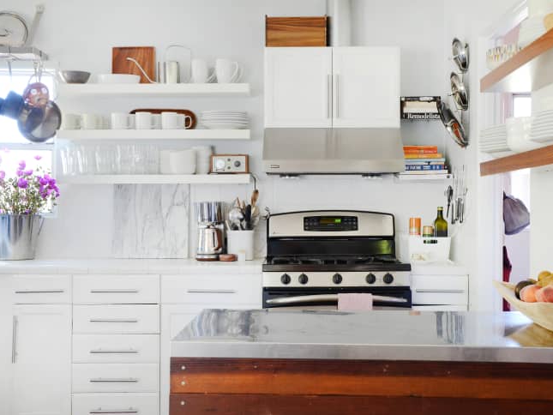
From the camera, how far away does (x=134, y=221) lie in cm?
446

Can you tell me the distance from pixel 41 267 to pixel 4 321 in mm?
379

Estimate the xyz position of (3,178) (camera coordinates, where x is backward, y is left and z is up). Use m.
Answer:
(-4.35, 1.87, 0.20)

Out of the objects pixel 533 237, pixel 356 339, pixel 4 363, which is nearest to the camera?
pixel 356 339

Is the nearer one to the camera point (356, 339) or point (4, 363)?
point (356, 339)

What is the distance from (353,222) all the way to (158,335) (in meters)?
1.52

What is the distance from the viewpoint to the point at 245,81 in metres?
4.46

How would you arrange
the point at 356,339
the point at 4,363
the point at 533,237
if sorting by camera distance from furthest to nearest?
1. the point at 4,363
2. the point at 533,237
3. the point at 356,339

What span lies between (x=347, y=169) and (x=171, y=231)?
4.39 ft

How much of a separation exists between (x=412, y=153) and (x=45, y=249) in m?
2.63

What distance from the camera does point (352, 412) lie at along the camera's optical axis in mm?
1756

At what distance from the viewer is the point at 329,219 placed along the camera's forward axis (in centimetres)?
437

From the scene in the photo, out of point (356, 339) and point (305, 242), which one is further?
point (305, 242)

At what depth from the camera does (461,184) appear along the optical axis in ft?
13.1

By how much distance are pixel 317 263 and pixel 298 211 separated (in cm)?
67

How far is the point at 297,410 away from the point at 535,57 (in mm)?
1251

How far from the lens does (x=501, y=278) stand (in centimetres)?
367

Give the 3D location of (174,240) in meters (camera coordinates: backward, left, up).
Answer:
(-4.43, 0.71, -0.23)

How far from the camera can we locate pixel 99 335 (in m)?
3.78

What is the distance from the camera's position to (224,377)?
1.78 m

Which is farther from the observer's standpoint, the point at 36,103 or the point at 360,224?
the point at 360,224

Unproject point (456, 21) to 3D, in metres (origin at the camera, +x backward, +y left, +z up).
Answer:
(-4.07, -1.17, 1.21)

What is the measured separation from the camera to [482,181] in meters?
3.63
